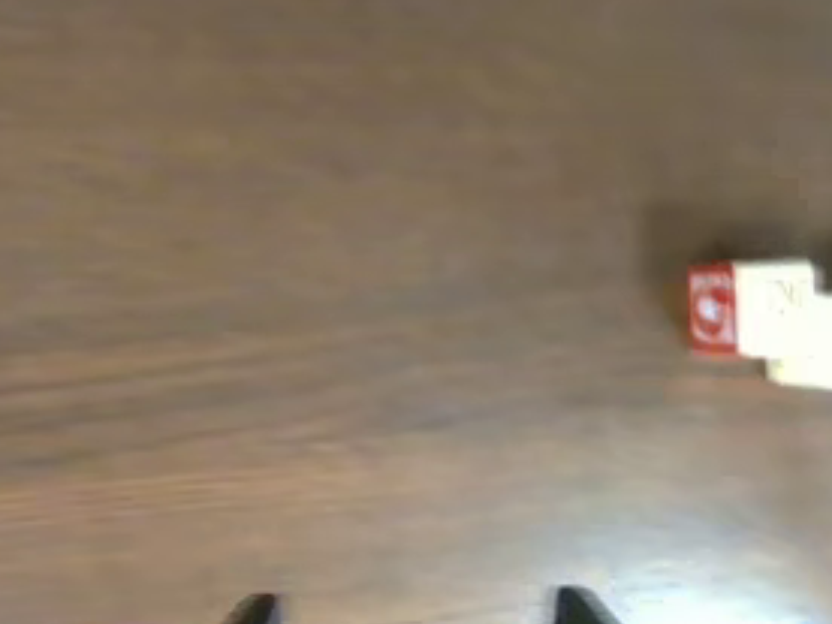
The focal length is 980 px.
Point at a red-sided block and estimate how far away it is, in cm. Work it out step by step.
Location: (712, 278)
Edge pixels: (712, 263), (712, 354)
Size in the image = 354 - 263 = 91 px
Physical size: about 3.1 cm
Distance = focal length * physical size / size in the image = 980 * 3.1 / 91 = 33.4 cm
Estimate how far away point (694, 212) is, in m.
0.347
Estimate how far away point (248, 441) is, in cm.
29.9
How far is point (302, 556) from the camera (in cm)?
30.3
